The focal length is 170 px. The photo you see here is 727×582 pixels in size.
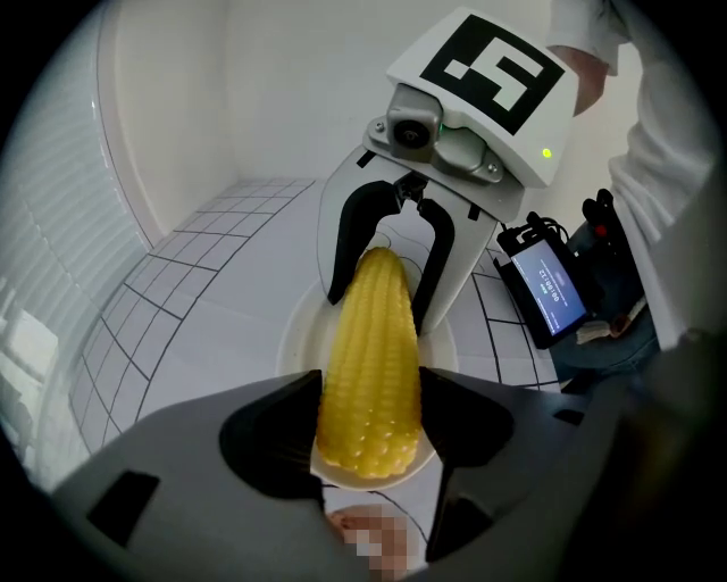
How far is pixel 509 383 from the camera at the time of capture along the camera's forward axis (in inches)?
4.18

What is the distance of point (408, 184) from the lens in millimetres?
112

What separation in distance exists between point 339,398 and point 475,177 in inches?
5.41

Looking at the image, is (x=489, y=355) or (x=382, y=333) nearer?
(x=382, y=333)

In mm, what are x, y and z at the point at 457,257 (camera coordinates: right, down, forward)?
(56, -19, 98)

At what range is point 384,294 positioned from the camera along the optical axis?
0.352 feet

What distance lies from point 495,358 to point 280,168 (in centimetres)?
54.3

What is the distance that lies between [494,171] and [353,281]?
119mm

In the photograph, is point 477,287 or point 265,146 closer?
point 477,287

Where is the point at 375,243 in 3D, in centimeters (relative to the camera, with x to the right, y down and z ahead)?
(1.2, -5.5, 20.9)

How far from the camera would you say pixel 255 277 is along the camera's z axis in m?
0.164

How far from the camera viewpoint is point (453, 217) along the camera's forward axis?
0.094m

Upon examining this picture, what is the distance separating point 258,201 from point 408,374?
0.378m

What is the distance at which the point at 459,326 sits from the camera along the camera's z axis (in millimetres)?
141

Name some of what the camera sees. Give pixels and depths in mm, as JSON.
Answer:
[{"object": "cob", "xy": [366, 352], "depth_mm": 80}, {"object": "plate", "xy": [298, 337], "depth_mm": 121}]

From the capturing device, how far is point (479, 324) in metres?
0.143

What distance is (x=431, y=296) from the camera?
108mm

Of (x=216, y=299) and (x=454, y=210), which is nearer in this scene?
(x=454, y=210)
